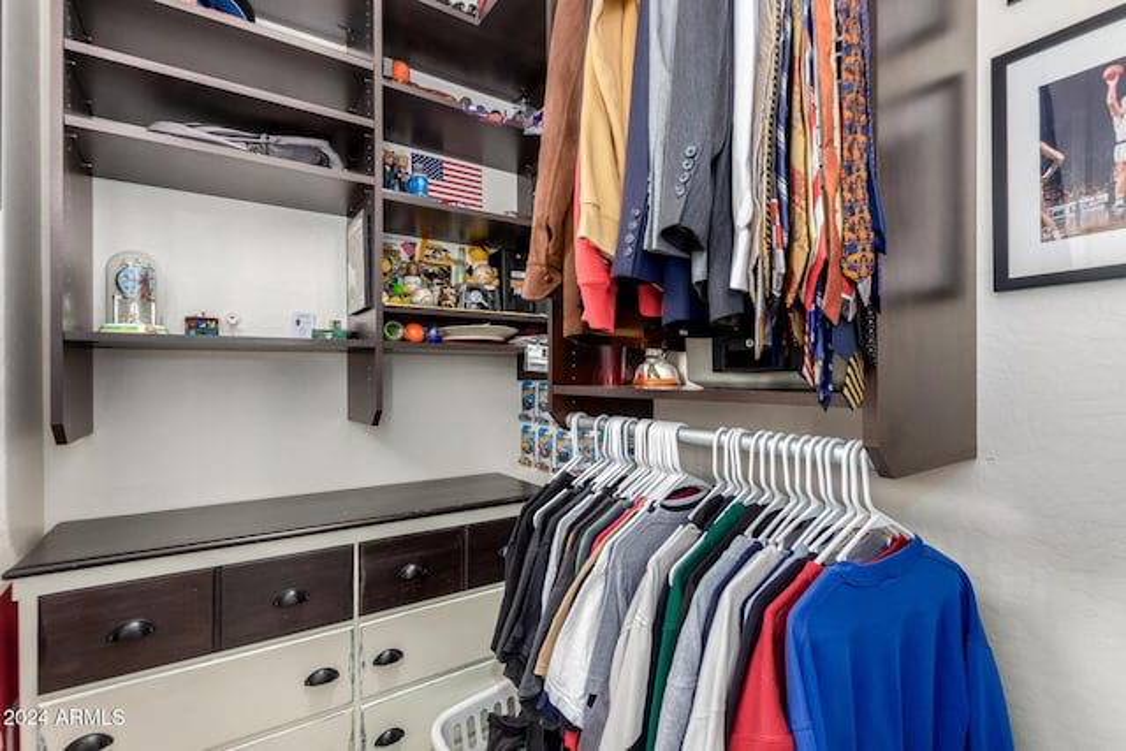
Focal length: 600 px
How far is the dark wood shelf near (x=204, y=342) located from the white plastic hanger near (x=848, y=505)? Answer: approximately 184.0 cm
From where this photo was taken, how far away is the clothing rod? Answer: approximately 122.1 cm
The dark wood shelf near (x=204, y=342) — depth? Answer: approximately 187.6 cm
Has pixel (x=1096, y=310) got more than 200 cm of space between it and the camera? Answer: no
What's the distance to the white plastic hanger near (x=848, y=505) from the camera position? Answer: approximately 108.1 cm
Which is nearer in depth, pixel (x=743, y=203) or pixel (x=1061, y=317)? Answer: pixel (x=743, y=203)
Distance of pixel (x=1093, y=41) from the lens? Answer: approximately 107.9 cm
